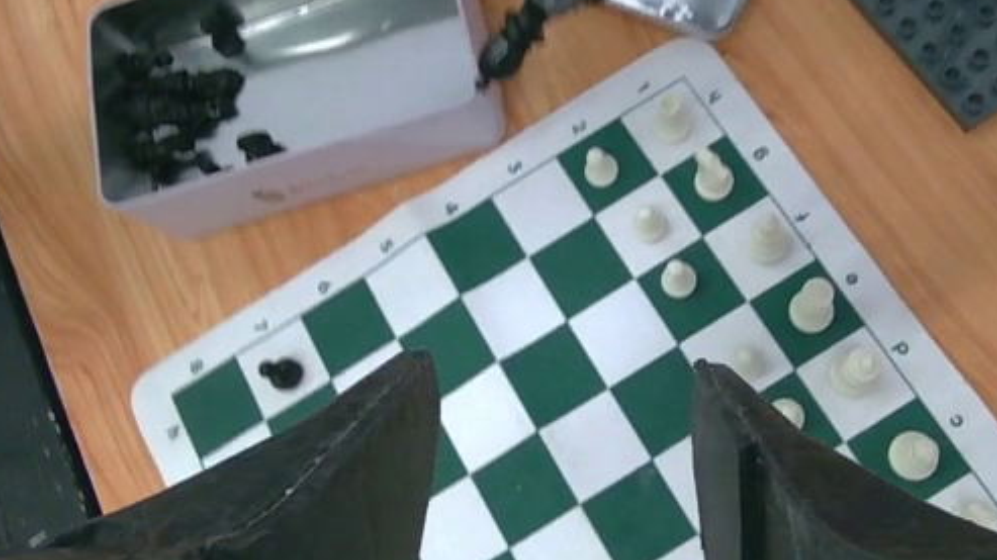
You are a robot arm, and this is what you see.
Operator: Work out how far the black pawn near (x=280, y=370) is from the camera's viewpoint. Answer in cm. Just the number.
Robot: 41.3
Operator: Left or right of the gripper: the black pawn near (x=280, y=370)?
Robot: left
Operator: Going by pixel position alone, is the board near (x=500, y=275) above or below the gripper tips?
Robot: above
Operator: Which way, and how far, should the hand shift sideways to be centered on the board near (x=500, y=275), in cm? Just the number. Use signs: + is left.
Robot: +4.0
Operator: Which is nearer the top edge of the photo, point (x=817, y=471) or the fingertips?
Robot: the fingertips
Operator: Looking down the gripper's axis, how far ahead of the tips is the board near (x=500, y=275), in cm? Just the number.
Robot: 18.1
